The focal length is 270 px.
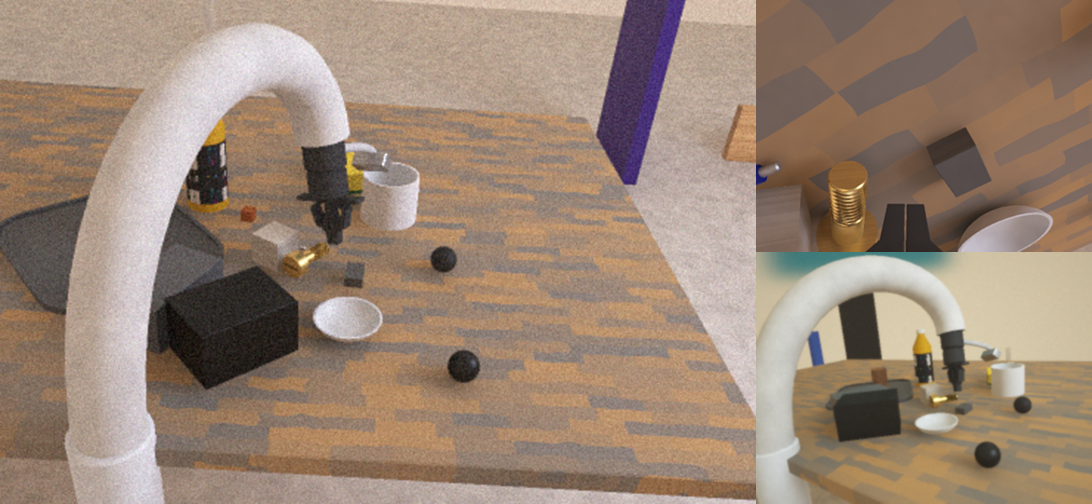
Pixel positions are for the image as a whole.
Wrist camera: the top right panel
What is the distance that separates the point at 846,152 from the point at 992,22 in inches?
3.91

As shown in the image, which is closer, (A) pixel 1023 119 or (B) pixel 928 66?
(B) pixel 928 66

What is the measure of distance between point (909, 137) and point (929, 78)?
39 mm

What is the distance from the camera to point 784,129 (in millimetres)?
128

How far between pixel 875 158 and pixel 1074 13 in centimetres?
12.5

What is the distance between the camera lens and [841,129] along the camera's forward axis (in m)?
0.137

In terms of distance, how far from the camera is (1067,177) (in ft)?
0.795

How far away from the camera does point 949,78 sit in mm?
135

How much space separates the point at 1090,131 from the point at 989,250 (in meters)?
0.154

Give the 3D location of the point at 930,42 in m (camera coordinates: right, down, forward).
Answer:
(0.003, -0.037, 0.119)

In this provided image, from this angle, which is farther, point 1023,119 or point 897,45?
point 1023,119

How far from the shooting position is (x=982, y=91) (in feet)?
0.481

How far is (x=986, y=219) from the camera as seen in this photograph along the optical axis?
0.224m

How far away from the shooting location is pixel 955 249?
287 mm

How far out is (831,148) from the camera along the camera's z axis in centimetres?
14.4

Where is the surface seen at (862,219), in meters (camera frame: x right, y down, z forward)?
(-0.035, 0.054, 0.154)

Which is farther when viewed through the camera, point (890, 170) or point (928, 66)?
point (890, 170)
